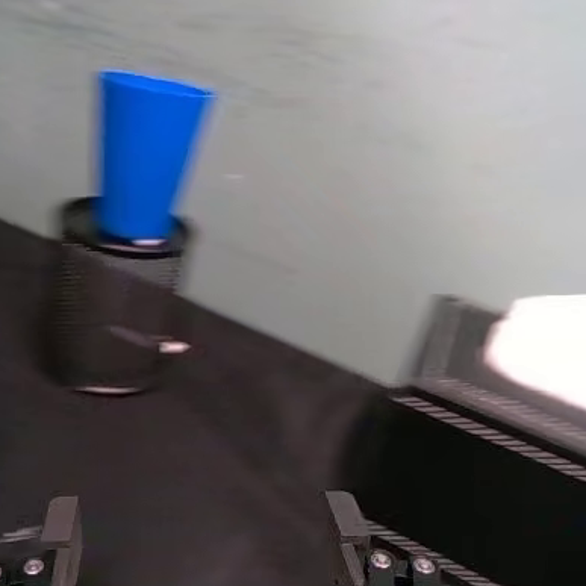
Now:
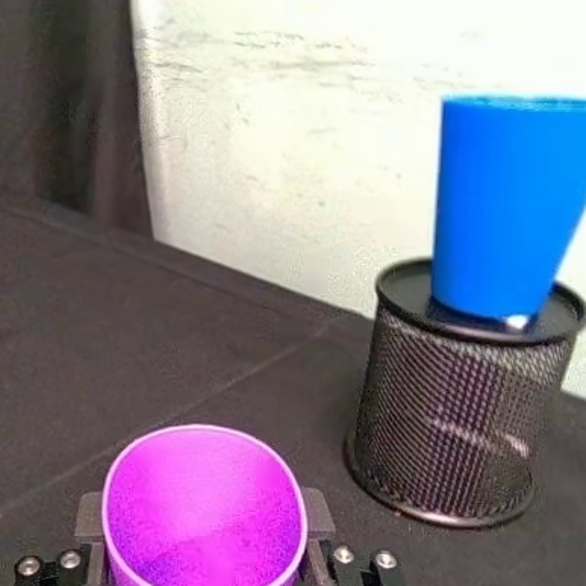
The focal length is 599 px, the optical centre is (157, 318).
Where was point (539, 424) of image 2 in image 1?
[166, 315]
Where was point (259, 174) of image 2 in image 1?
[11, 122]
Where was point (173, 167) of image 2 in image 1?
out of view
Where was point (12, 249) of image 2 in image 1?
out of view
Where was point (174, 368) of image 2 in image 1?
out of view
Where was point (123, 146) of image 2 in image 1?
out of view
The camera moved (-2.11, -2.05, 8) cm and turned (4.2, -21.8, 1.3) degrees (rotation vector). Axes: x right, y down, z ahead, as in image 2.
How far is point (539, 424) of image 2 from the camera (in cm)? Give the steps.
Match in image 1: (166, 315)
Lens distortion: small
Without the rotation = (166, 315) rotated by (-4.2, 21.8, -1.3) degrees = (408, 358)
Shift in x = 408 - 539 = -131 px
Pixels from centre = 408 - 157 = 251 px
Depth = (focal length * move right - pixels from centre * move ahead) / shift = (599 * (-2.11) - 251 * 8) / (-131) = (-1263.89 - 2008) / (-131) = -3271.89 / (-131) = 25.0 cm
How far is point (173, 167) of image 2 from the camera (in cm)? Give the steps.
Match in image 1: out of view, so can't triangulate
Depth by eye: about 100.2 cm
